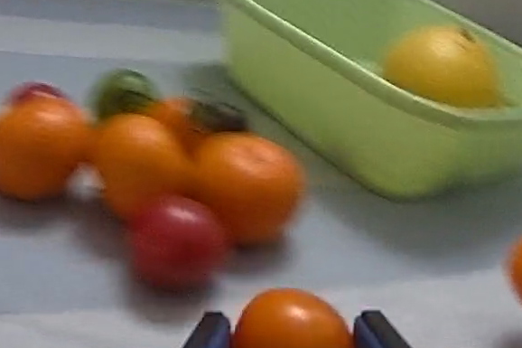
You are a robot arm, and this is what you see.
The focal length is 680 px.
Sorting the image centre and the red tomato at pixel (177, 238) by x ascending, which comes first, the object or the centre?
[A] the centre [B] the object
[B]
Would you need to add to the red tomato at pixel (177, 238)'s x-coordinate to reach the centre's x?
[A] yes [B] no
[A]
